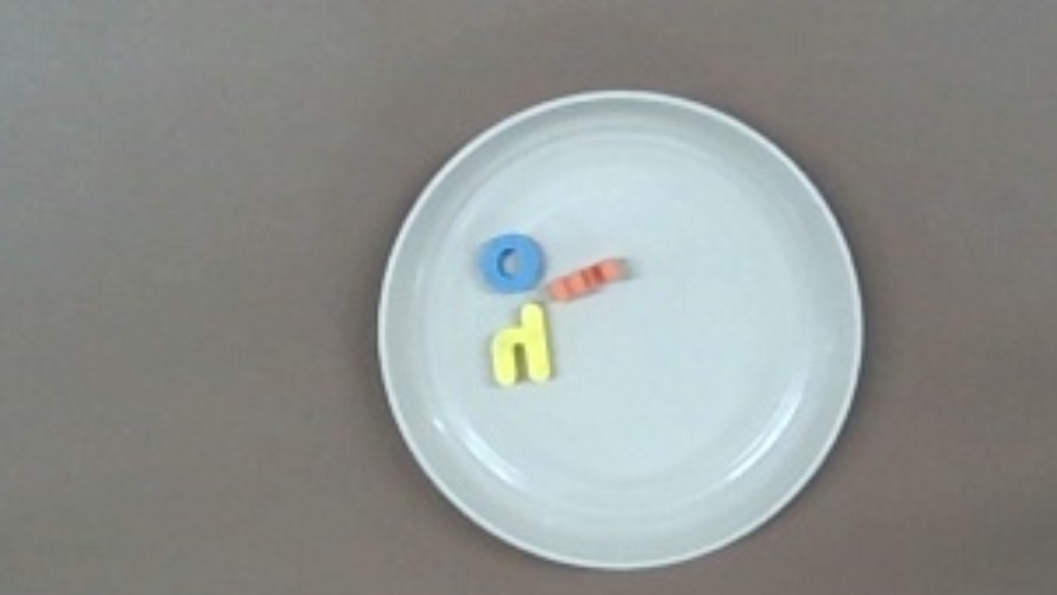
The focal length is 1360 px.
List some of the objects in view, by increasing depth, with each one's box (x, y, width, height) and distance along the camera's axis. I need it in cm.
blue letter o: [476, 234, 70, 60]; 56.7 cm
yellow letter: [490, 301, 63, 84]; 57.1 cm
white plate: [378, 91, 483, 476]; 58.0 cm

